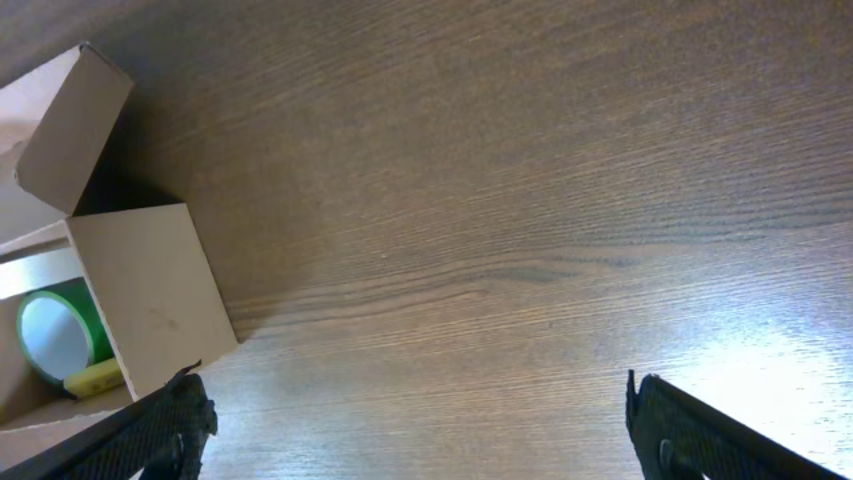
Which direction, left or right, would a camera pan that heads toward the yellow highlighter @ <101, 378>?
Answer: Left
Is the yellow highlighter @ <101, 378> lost if only the right half of the frame is kept?
Answer: Yes
